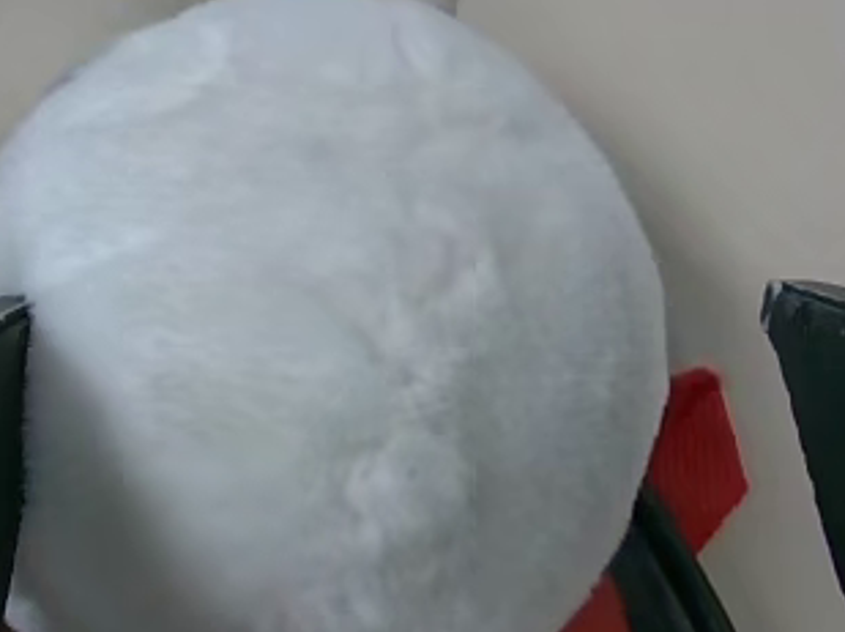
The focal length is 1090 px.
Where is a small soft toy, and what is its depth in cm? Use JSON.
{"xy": [332, 269], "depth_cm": 8.8}
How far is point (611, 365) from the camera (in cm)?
10.6
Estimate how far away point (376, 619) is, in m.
0.085
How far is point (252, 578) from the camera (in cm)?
8.5
